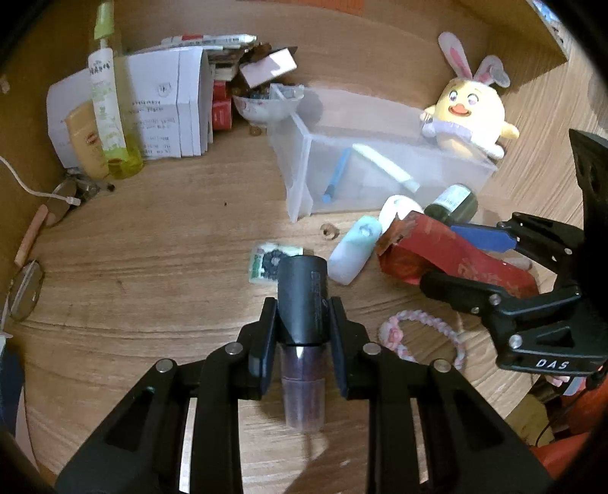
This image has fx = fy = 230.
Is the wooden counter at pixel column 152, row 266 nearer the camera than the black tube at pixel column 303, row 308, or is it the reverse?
the black tube

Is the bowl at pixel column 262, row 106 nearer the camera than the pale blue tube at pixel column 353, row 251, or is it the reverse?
the pale blue tube

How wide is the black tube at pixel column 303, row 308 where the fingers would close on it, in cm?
2.4 centimeters

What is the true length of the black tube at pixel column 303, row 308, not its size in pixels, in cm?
4.4 centimeters

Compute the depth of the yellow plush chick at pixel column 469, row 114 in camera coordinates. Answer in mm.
289 millimeters

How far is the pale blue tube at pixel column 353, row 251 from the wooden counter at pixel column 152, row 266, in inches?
6.0 inches

